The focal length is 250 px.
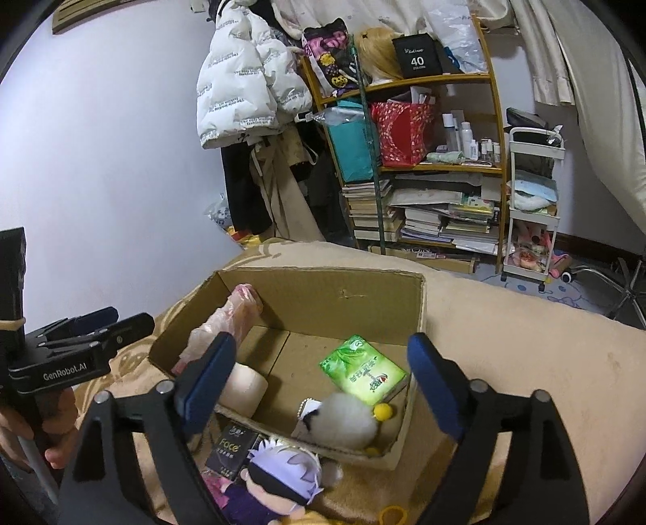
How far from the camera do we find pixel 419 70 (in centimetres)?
58.6

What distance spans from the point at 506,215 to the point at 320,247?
684mm

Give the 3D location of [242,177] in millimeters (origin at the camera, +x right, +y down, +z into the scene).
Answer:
(-352, -400, 1009)

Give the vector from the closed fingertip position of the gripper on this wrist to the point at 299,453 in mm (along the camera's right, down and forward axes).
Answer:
(-20, 118, 36)

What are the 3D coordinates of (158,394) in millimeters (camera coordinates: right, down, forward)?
(-54, 41, 61)

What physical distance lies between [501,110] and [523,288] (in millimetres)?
649

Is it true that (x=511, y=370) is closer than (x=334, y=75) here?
Yes

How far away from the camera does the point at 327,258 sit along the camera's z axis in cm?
49.2

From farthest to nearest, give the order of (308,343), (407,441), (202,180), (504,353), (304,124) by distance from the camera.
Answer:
(202,180) → (304,124) → (308,343) → (504,353) → (407,441)

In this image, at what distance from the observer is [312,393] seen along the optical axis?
24.6 cm

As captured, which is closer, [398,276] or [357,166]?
[398,276]

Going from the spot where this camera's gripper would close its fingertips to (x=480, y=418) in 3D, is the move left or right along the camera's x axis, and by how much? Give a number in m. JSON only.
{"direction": "right", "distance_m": 0.045}

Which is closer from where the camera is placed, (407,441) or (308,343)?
(407,441)

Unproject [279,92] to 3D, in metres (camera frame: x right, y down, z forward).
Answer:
(-0.157, -0.652, 0.750)

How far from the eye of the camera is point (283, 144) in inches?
39.57

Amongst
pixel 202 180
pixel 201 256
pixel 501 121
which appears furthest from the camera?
pixel 201 256

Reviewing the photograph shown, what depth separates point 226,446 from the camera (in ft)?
0.636

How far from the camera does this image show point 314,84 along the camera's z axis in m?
0.794

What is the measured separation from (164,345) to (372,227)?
96.6 cm

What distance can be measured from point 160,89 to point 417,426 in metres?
1.533

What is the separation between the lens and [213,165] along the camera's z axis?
45.13 inches

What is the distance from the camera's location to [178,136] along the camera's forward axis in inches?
38.54

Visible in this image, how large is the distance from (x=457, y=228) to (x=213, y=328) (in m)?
0.939

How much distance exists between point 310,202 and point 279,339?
3.039 feet

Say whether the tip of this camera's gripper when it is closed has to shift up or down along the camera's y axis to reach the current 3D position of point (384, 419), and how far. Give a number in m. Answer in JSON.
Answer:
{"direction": "down", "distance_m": 0.093}

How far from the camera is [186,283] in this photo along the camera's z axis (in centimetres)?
120.0

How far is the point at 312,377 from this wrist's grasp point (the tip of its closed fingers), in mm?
159
